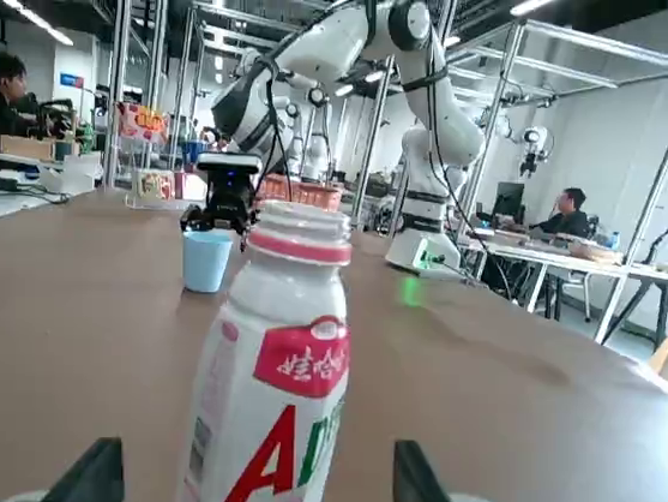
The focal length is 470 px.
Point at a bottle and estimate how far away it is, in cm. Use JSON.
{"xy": [266, 398], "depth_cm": 17.3}
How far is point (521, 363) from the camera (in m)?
0.676
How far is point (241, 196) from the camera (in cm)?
80.1
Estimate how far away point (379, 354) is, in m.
0.602
